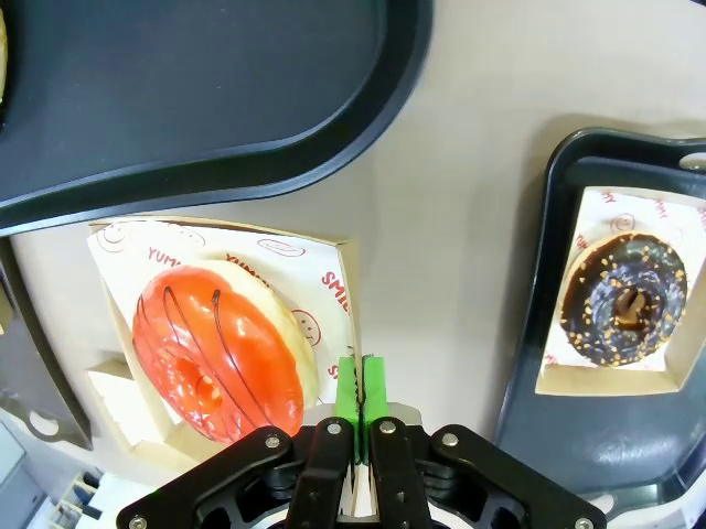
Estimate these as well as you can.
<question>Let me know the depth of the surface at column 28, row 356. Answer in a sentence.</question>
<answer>From the lens, the surface at column 28, row 356 is about 39.9cm away.</answer>
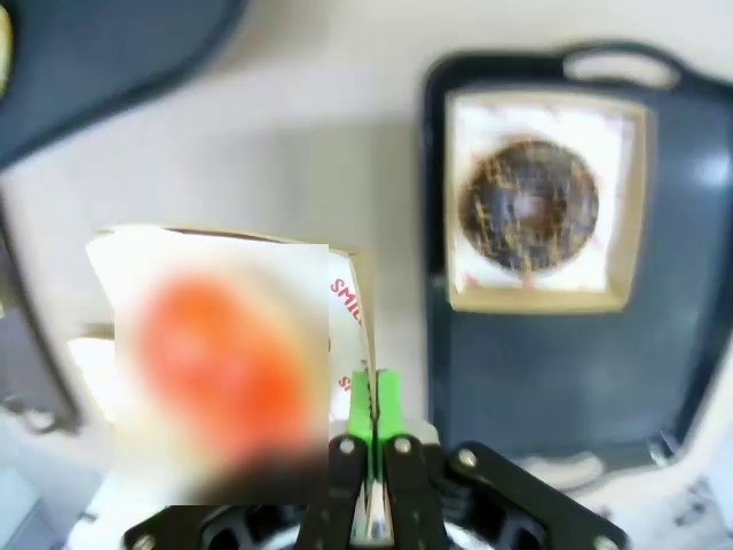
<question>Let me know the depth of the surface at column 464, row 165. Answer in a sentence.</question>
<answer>From the lens, the surface at column 464, row 165 is about 24.7cm away.</answer>
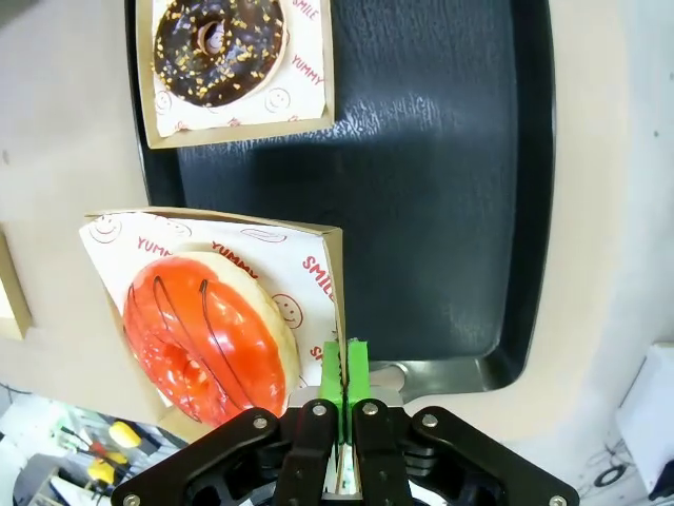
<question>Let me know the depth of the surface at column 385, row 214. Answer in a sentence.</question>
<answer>From the lens, the surface at column 385, row 214 is about 27.2cm away.</answer>
